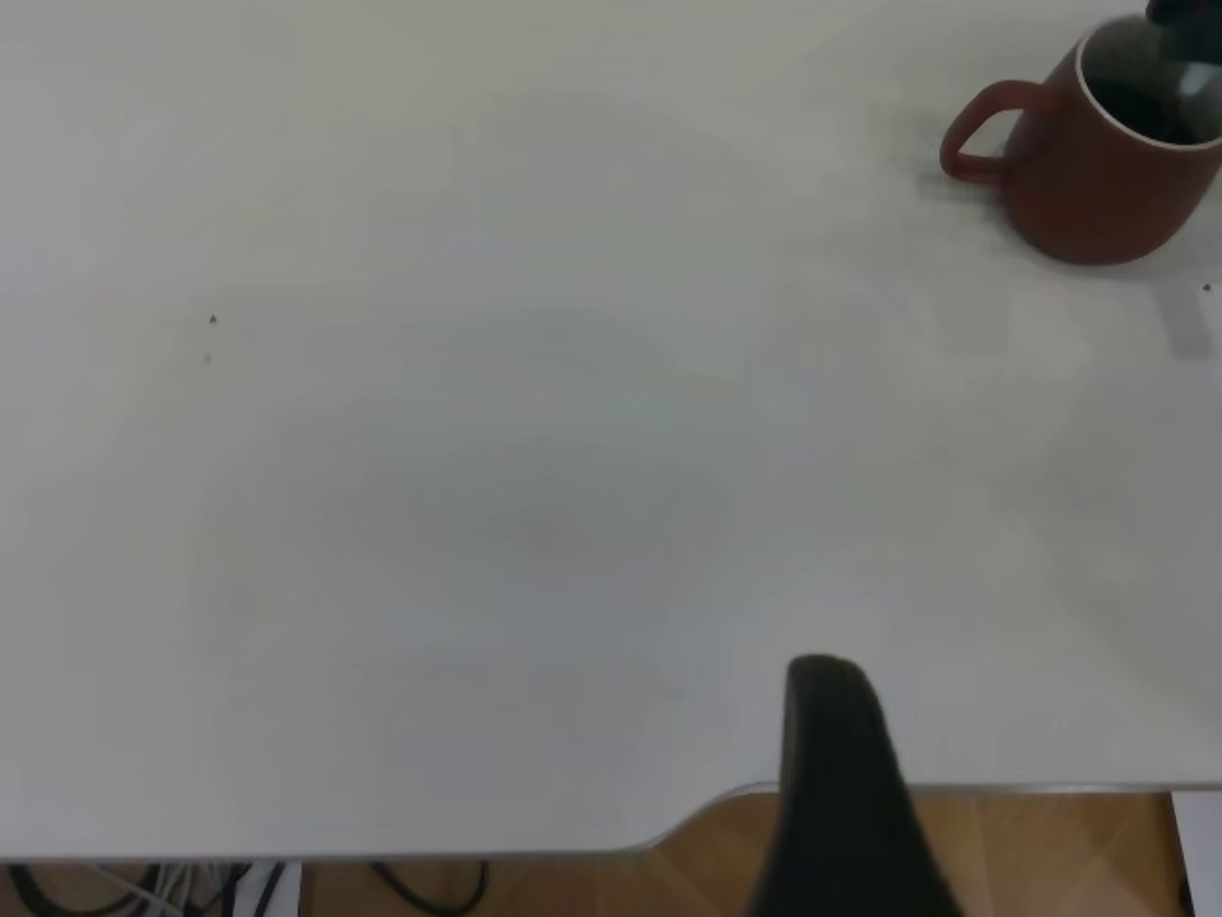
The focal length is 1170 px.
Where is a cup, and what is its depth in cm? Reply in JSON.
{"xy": [1110, 161], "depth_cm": 51.7}
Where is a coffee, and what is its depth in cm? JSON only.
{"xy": [1156, 119], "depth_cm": 56.7}
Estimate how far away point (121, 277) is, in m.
0.538
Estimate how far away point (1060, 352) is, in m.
0.560
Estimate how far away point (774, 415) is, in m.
0.533
